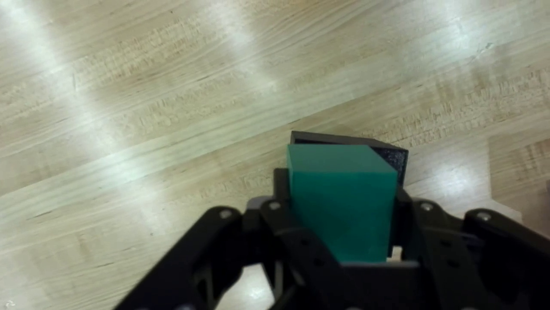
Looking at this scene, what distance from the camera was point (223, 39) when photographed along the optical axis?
0.24m

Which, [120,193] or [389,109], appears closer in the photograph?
[389,109]

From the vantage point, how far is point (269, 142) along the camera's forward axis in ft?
0.83

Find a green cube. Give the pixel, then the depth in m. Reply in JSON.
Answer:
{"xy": [343, 215], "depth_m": 0.138}

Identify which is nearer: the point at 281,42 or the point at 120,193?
the point at 281,42

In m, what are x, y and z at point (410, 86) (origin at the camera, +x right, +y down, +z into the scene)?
(0.103, -0.052, 0.241)

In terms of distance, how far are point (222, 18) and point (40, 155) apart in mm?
189

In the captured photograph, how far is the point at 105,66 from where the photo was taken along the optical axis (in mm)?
249

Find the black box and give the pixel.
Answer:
[393,156]

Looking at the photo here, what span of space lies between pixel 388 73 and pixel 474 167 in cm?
10.1

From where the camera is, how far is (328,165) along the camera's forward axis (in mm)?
143

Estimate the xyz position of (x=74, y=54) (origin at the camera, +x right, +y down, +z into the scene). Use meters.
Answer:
(-0.159, -0.079, 0.249)

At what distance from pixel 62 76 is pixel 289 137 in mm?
188

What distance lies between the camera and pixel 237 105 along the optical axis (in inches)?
9.82

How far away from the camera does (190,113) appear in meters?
0.25

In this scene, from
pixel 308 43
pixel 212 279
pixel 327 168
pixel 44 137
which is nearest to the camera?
pixel 212 279

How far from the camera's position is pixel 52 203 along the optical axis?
0.27m

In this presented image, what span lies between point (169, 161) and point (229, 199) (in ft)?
0.19

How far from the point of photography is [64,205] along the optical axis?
0.27m
